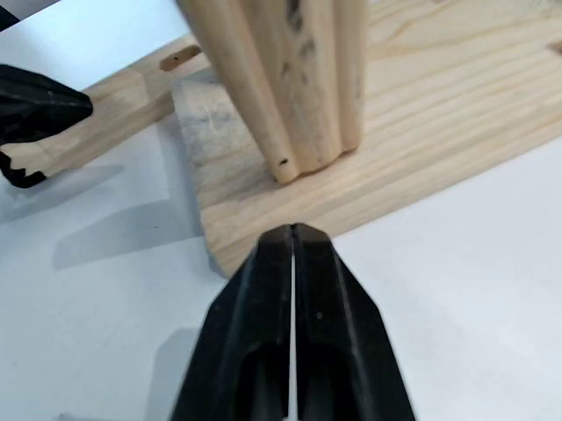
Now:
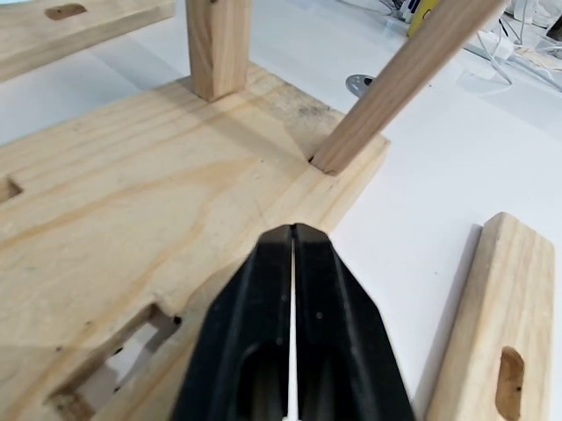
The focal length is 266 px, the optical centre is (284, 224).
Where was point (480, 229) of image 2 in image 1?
out of view
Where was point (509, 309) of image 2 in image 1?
out of view
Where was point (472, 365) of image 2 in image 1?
out of view
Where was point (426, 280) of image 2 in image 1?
out of view
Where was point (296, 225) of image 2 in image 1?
on the gripper
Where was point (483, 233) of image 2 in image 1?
out of view
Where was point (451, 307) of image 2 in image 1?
out of view
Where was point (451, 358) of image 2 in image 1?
out of view
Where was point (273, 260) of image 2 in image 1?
on the gripper
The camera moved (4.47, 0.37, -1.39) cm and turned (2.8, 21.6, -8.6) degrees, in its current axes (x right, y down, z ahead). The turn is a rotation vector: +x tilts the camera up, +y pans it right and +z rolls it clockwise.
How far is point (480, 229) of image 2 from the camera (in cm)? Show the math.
Match in image 1: out of view, so can't triangulate
Depth by eye ≈ 19.4 cm
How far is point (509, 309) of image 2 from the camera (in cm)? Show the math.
Match in image 1: out of view, so can't triangulate
Depth by eye ≈ 13.7 cm
